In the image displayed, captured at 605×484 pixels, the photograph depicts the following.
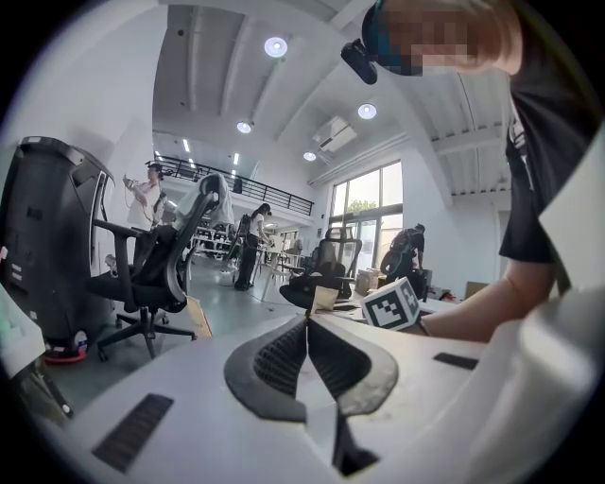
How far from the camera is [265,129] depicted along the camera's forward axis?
15.963ft

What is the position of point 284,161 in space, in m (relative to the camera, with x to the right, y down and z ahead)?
(-0.908, -3.685, 5.957)

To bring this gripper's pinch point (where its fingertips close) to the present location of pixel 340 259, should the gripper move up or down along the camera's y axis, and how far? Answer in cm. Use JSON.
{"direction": "down", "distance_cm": 13.1}

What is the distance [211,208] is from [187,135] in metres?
6.691

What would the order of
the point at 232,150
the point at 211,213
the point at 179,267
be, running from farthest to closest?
the point at 232,150, the point at 211,213, the point at 179,267

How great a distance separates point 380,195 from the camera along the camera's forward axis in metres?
4.280

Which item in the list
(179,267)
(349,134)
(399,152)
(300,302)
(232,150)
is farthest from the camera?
(232,150)

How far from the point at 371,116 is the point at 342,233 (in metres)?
4.151

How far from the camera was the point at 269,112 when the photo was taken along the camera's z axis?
4137 mm

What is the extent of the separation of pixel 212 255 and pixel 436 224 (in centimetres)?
715.8

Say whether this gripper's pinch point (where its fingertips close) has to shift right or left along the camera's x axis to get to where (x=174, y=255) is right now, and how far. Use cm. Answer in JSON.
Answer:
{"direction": "left", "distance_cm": 65.5}

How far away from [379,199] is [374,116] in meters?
2.799

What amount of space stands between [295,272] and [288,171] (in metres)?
5.934

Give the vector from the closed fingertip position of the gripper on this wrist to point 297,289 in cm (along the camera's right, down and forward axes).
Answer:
(-6.8, 37.8, 112.8)

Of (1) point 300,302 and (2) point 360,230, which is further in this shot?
(2) point 360,230

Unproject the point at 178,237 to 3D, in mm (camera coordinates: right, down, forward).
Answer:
(-643, -21, 590)

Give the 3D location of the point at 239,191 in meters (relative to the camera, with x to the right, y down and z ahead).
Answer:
(-2.618, -2.054, 5.332)

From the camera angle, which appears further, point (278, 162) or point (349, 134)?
point (278, 162)

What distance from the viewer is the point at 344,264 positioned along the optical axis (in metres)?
1.397

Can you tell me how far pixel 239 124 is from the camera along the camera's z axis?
12.420 feet

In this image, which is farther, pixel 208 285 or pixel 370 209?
pixel 370 209

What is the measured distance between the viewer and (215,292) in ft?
6.054

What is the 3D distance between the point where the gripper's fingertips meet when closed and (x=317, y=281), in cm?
118.8

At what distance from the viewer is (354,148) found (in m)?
4.744

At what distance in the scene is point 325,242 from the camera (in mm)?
1614

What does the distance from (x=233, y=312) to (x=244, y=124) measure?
548.7 cm

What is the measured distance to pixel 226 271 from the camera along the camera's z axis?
319.5 centimetres
